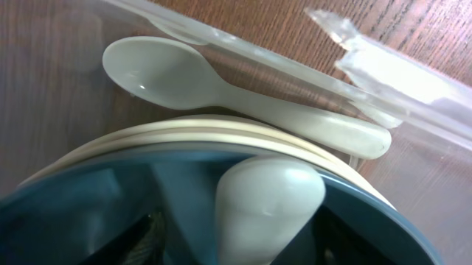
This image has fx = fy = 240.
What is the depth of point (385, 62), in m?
0.14
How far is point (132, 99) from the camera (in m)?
0.14
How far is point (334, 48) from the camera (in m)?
0.13
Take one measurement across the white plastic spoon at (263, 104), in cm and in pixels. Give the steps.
True size ≈ 16.8 cm
Edges: (105, 52), (389, 146)
Apparent size = √((389 − 105)² + (146 − 52)²) = 299 px
